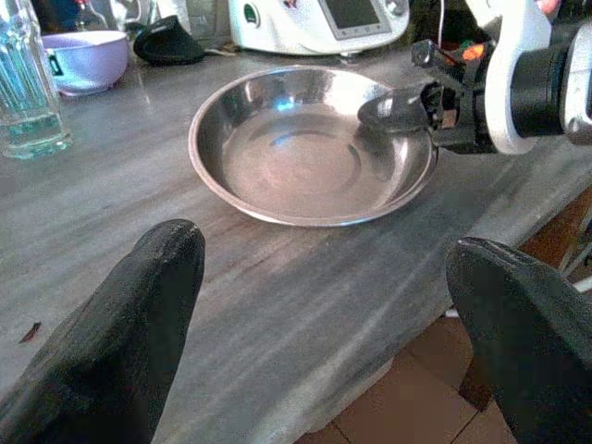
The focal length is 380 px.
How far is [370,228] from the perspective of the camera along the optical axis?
0.220 meters

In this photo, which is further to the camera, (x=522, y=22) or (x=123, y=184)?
(x=123, y=184)

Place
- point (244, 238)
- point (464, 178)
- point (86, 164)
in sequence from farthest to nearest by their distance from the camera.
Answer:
point (86, 164) > point (464, 178) > point (244, 238)

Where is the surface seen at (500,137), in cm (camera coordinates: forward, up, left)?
(20.4, 4.6, -11.0)

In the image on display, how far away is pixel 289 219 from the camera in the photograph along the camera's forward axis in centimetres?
19.8

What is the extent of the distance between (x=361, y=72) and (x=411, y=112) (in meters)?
0.284

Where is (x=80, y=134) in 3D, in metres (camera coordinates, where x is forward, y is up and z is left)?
(0.361, 0.085, 0.212)

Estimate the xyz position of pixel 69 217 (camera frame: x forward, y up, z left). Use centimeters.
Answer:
(24.3, 0.3, 15.0)

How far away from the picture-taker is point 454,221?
8.70 inches

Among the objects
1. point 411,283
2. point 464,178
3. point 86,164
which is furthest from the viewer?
point 86,164

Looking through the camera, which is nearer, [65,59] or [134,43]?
[65,59]

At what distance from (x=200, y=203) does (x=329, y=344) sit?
13.7 cm

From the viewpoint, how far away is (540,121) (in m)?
0.191

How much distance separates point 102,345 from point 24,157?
34.5 cm

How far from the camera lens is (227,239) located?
8.53 inches

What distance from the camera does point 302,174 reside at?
0.266m

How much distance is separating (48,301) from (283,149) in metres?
0.178

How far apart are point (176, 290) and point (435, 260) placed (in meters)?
0.151

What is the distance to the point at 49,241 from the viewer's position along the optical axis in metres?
0.223

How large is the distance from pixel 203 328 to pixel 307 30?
19.08 inches

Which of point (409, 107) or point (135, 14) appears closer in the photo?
point (409, 107)

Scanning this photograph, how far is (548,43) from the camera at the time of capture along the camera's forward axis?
206 millimetres

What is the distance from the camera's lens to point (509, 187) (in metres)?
0.249
